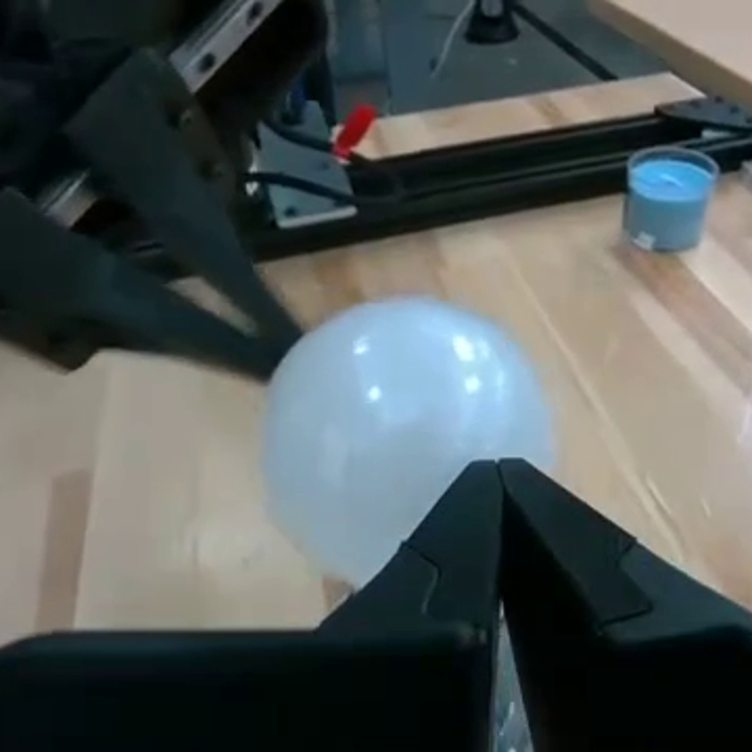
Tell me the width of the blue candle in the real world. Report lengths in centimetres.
4.5
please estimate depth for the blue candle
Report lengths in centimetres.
39.6
